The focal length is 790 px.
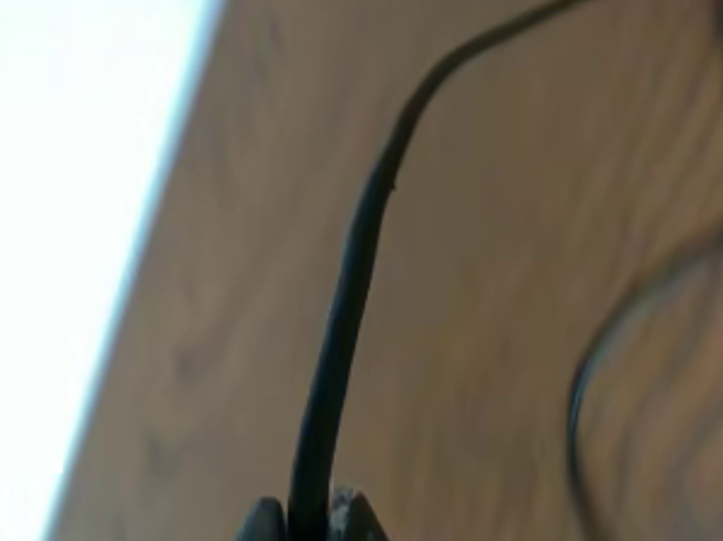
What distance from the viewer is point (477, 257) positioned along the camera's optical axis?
37.3cm

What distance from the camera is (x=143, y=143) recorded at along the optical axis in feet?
1.518

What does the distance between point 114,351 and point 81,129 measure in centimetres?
17.2

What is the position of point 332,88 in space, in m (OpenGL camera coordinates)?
(-0.016, 0.096, -0.418)

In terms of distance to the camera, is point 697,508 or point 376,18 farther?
point 376,18

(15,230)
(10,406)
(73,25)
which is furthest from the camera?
(10,406)

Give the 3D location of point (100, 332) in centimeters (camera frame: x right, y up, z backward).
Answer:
(-17.5, -4.1, -51.0)

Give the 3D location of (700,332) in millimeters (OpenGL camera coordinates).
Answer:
(131, -24, -319)

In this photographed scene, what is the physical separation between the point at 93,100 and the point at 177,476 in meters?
0.243

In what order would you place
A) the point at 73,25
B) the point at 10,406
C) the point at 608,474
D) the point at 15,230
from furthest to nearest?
the point at 10,406, the point at 15,230, the point at 73,25, the point at 608,474

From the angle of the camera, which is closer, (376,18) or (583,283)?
(583,283)

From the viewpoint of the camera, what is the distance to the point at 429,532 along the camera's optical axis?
39.2 cm

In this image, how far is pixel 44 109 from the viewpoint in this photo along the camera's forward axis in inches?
15.82

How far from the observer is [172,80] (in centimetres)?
45.7

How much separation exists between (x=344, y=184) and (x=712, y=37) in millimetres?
180

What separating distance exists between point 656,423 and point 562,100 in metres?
0.141

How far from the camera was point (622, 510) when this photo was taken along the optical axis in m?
0.338

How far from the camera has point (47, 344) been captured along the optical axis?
47.9 centimetres

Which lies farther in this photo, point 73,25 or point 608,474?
point 73,25

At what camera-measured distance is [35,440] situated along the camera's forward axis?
0.511 metres

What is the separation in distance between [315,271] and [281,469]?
117 mm

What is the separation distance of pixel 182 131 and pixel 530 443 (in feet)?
0.915

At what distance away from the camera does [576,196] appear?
345mm
